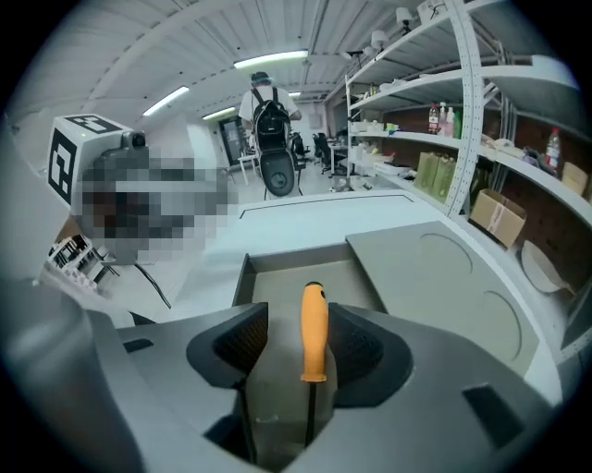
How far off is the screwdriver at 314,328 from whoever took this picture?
11.2cm.

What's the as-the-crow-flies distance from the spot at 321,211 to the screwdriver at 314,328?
27.7cm.

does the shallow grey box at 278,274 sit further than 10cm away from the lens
Yep.

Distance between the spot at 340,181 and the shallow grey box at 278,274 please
260.3cm.

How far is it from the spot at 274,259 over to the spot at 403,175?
149.0cm.

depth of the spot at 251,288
17.0cm.

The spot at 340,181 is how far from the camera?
241.0cm.

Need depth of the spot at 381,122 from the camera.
177.5cm.

